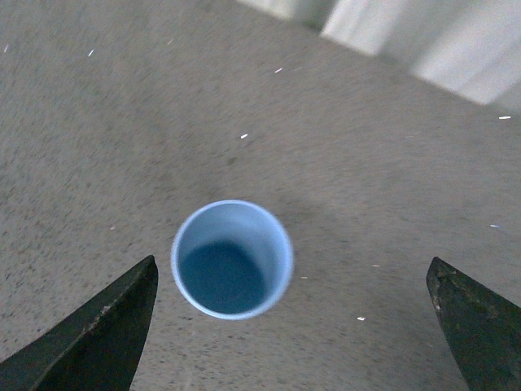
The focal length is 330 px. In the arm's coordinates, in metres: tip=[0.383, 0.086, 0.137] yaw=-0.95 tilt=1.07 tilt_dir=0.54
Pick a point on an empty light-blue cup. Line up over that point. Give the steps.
Empty light-blue cup: pixel (232, 259)
Spot straight below the gripper: (227, 349)
Gap right in the image ≈ -0.002 m
Gap up in the image ≈ 0.079 m
Image right, in the arm's axes = (cos(yaw), sin(yaw)) = (cos(-0.95), sin(-0.95)) = (0.582, -0.813)
Image up, in the arm's axes = (-sin(yaw), cos(yaw)) = (0.813, 0.582)
Move = gap right * image right + gap up * image up = -0.002 * (0.582, -0.813) + 0.079 * (0.813, 0.582) = (0.063, 0.048) m
Target = tip + move = (0.383, 0.086) + (0.063, 0.048) = (0.446, 0.134) m
Distance to move = sqrt(0.063^2 + 0.048^2) = 0.079 m
Lined up already (within 0.02 m)? 0.079 >= 0.02, so no
